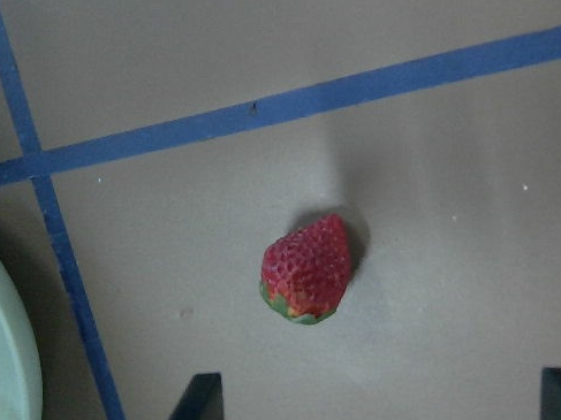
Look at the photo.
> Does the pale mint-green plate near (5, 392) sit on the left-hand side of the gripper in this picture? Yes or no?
Yes.
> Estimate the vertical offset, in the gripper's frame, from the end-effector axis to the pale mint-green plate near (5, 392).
Down by 40 mm.
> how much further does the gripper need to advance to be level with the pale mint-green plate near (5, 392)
73 mm.
